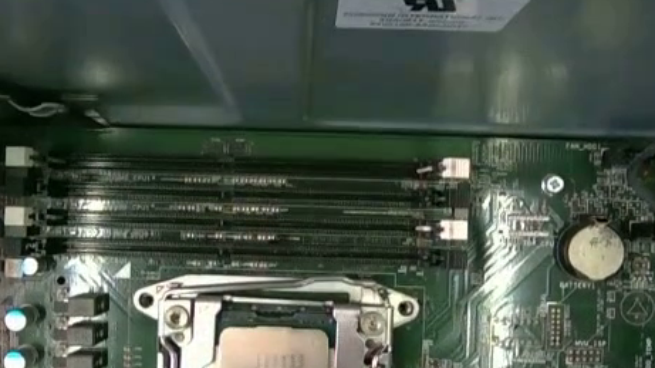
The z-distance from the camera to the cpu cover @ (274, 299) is 20.2 cm.
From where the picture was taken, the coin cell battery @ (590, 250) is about 19.8 cm away.
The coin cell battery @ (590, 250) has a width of 2.3 cm.
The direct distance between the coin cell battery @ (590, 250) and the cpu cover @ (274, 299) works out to 11.3 cm.
